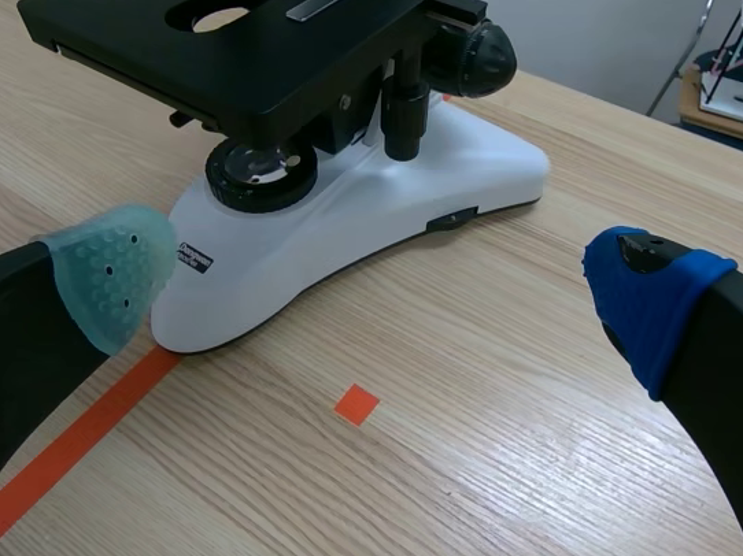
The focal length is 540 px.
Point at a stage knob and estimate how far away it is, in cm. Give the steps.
Position in the image: (405, 114)
Endpoints: (382, 104), (427, 108)
Size in the image = sqrt((427 - 382)**2 + (108 - 104)**2) = 45 px
Actual size ~ 2.5 cm
Depth = focal length * actual size / size in the image = 540 * 2.5 / 45 = 30.0 cm
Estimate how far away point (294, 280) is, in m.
0.327
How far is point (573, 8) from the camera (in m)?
1.308
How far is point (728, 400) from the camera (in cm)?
8.0
